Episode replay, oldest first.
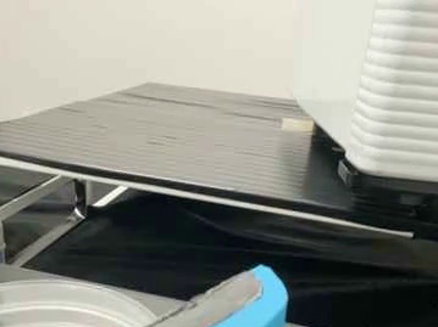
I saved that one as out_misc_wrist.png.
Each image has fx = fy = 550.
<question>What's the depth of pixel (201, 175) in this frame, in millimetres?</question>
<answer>450 millimeters.</answer>
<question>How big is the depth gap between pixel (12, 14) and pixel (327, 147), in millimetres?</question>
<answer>623 millimeters.</answer>
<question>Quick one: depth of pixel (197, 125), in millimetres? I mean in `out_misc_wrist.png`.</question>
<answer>657 millimeters.</answer>
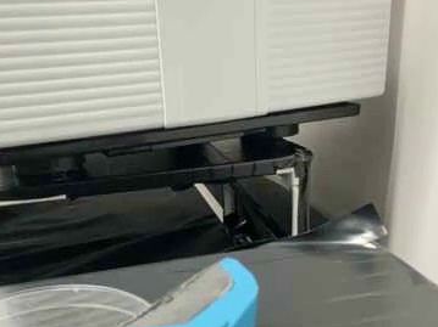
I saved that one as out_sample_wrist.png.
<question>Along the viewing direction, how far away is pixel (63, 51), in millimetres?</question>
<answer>348 millimeters.</answer>
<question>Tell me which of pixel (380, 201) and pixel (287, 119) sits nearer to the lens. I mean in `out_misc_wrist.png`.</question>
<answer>Pixel (380, 201).</answer>
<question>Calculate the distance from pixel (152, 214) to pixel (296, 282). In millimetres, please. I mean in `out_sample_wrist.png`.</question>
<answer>604 millimeters.</answer>
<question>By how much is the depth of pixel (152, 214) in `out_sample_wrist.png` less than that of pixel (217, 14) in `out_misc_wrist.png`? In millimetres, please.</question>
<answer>309 millimeters.</answer>
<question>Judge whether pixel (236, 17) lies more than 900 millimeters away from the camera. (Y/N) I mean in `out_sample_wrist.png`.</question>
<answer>N.</answer>
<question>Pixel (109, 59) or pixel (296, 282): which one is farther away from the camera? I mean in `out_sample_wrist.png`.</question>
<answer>Pixel (109, 59).</answer>
